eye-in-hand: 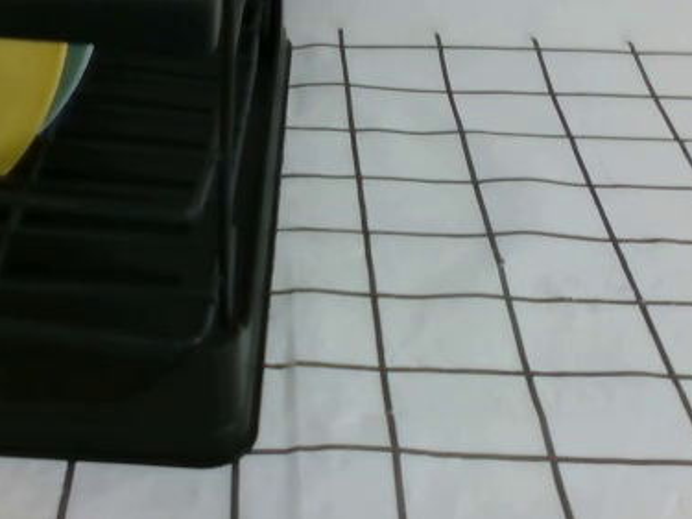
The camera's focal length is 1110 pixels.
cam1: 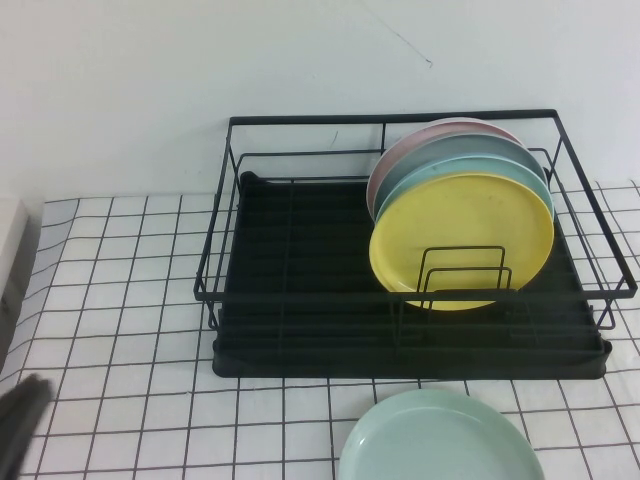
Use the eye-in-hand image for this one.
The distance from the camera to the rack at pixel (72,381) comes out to 35 centimeters.
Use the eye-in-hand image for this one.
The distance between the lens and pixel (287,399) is 38 centimeters.
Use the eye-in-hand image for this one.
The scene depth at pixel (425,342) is 42 centimeters.
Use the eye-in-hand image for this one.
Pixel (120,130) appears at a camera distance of 49 centimeters.
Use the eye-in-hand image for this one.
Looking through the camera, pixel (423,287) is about 44 centimeters away.
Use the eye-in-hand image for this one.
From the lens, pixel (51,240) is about 41 centimeters away.
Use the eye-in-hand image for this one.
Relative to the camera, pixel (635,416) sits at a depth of 40 centimeters.
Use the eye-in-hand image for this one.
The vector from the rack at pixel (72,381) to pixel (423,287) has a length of 15 centimeters.
